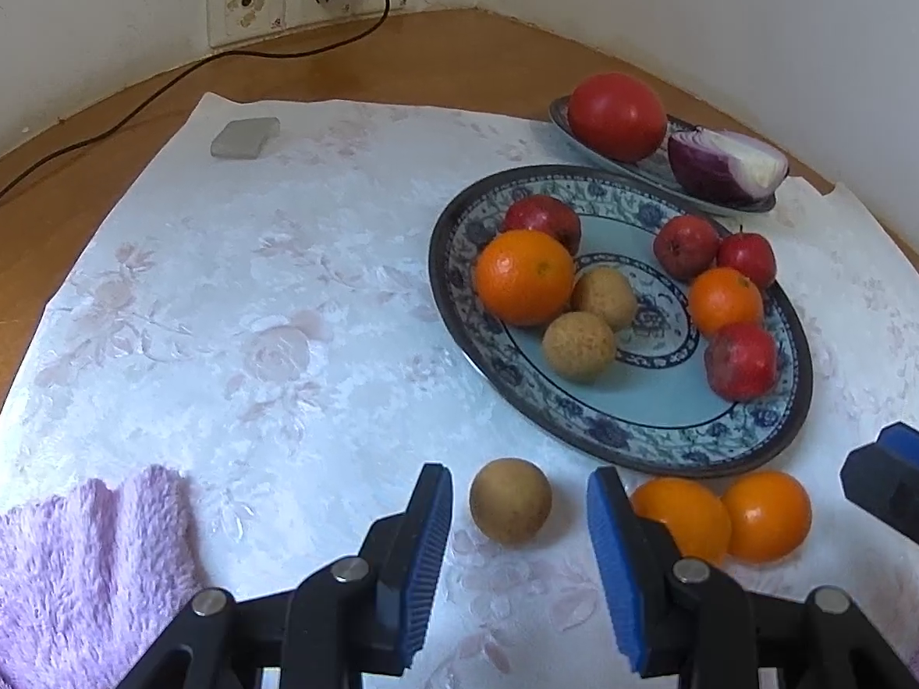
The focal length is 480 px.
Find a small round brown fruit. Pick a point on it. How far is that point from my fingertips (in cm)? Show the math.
Where the fingertips would meet: pixel (514, 481), depth ≈ 13.1 cm
Small round brown fruit: pixel (509, 500), depth ≈ 12.3 cm
Forward = object depth − fingertip depth = 12.3 − 13.1 = -0.8 cm
Right of the fingertips ≈ -0.1 cm
Down from the fingertips ≈ 0.3 cm
Straight-line distance = √(forward² + right² + down²) = √((-0.8)² + (-0.1)² + 0.3²) = 0.9 cm
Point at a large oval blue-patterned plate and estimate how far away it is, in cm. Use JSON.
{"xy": [693, 440], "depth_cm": 16.2}
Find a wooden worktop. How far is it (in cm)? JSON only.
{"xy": [456, 51], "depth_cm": 41.3}
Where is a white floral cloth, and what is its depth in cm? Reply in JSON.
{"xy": [239, 324], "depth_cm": 15.8}
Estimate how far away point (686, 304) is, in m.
0.214
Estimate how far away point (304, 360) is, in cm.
15.5
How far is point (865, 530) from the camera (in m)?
0.161
